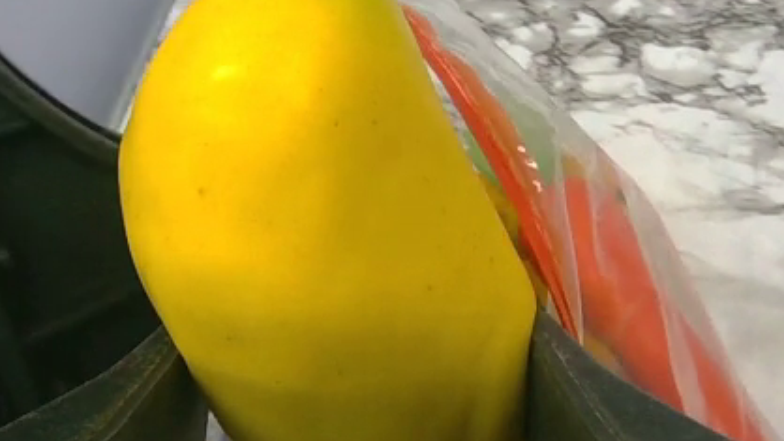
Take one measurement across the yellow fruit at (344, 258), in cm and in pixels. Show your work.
Actual size ~ 5.3 cm
Endpoints: (175, 339), (484, 192)
Size in the image = sqrt((484 - 175)**2 + (339 - 192)**2) = 342 px
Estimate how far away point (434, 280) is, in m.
0.11
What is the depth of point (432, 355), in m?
0.11
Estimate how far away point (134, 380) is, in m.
0.11
